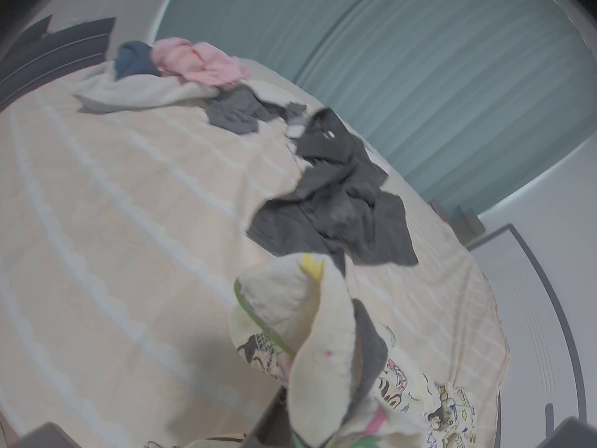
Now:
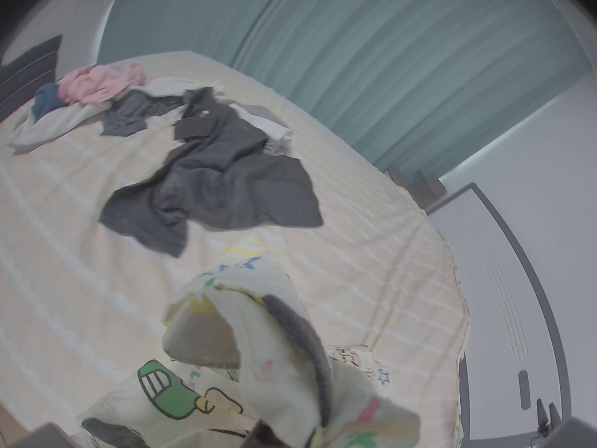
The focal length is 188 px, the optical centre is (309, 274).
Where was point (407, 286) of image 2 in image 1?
[468, 323]
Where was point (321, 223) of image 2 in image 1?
[416, 262]
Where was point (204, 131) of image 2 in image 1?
[340, 156]
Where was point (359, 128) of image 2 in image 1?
[411, 162]
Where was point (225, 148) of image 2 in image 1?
[373, 182]
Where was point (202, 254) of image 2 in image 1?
[357, 290]
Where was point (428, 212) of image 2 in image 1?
[469, 249]
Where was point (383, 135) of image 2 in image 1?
[431, 171]
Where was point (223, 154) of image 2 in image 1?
[373, 189]
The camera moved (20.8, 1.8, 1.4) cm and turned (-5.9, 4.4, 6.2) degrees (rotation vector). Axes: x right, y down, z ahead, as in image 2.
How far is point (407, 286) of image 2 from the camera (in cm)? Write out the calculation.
Match in image 1: (468, 323)
Lens distortion: too large to triangulate
Depth ≈ 55.4 cm
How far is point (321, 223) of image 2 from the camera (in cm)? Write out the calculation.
Match in image 1: (416, 262)
Lens distortion: too large to triangulate
Depth ≈ 45.2 cm
